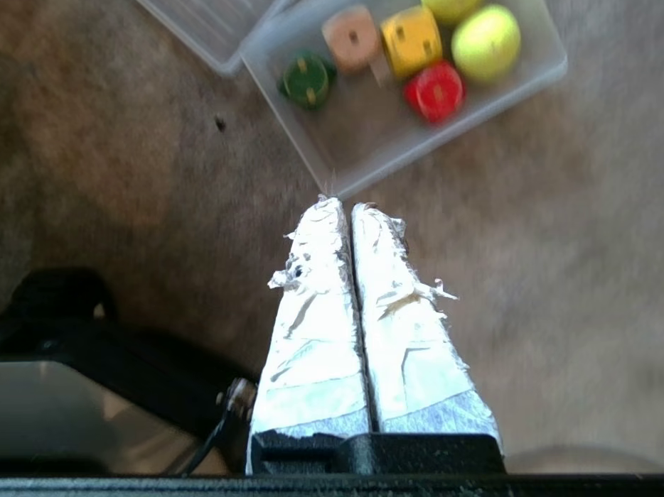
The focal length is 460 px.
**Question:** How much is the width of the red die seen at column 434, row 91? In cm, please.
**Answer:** 5

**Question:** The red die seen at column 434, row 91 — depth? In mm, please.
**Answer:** 466

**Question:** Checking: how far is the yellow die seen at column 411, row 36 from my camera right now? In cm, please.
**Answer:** 45

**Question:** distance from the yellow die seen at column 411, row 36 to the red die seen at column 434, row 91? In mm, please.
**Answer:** 58

